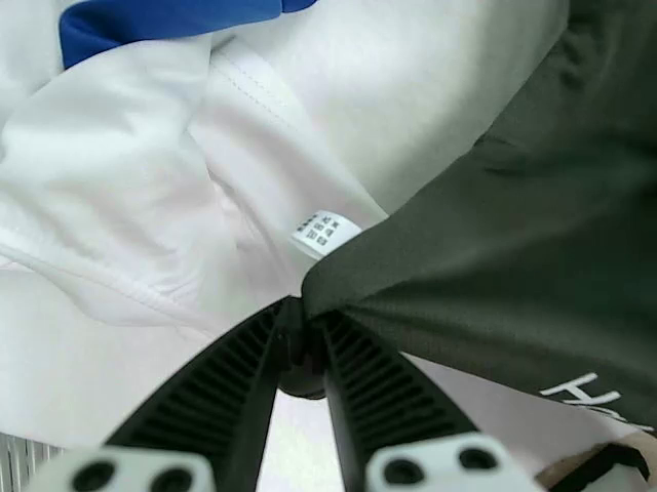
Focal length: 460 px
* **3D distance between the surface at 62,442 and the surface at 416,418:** 26.9 cm
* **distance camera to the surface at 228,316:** 22.5 cm
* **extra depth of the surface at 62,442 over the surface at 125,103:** 10.4 cm
